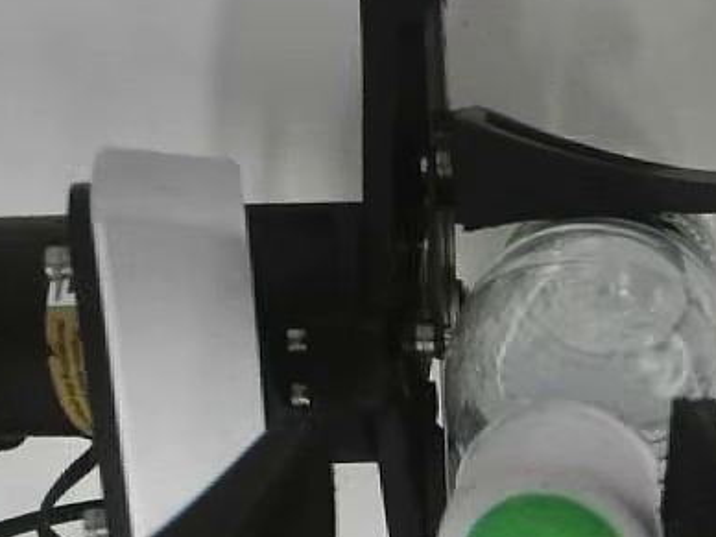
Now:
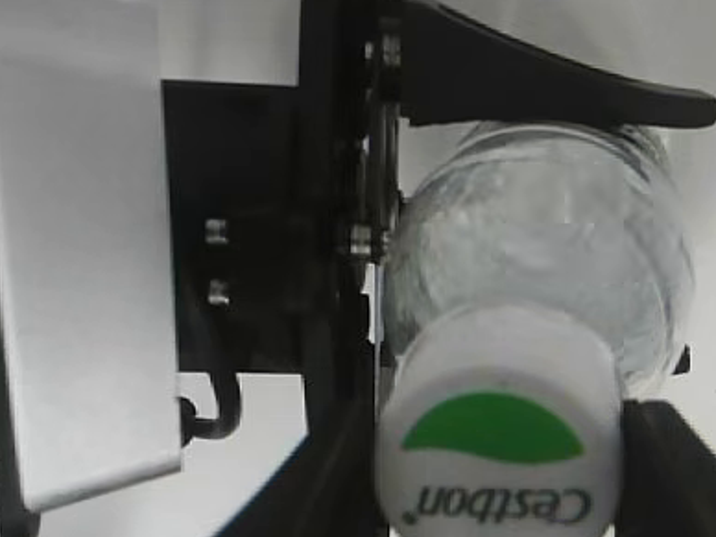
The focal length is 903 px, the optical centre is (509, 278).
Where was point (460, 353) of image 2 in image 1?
[517, 454]
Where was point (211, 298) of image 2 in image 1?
[293, 399]
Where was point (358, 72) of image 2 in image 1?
[416, 183]
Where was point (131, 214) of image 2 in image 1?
[226, 343]
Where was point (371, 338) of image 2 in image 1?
[440, 423]
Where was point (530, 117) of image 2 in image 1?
[574, 212]
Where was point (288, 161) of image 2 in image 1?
[356, 270]
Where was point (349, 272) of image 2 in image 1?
[416, 366]
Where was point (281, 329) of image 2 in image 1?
[357, 423]
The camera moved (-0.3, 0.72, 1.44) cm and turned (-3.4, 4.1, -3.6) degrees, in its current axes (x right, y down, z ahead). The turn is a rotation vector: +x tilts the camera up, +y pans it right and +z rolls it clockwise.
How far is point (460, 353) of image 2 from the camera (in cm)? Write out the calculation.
Same point in image 1: (517, 454)
Lens distortion: small
Without the rotation = (517, 454) rotated by (3.4, -4.1, 3.6) degrees = (443, 397)
Shift in y = 397 - 353 = 44 px
Pixels from centre = 397 - 278 = 119 px
Depth = (focal length · move down - pixels from centre · move ahead) / shift = (903 · 0.72 - 119 · 1.44) / 44 = (650.16 - 171.36) / 44 = 478.8 / 44 = 10.9 cm
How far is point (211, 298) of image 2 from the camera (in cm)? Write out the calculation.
Same point in image 1: (293, 399)
Lens distortion: small
Without the rotation = (293, 399) rotated by (3.4, -4.1, 3.6) degrees = (219, 331)
Shift in y = 331 - 298 = 33 px
Pixels from centre = 331 - 278 = 53 px
Depth = (focal length · move down - pixels from centre · move ahead) / shift = (903 · 0.72 - 53 · 1.44) / 33 = (650.16 - 76.32) / 33 = 573.84 / 33 = 17.4 cm
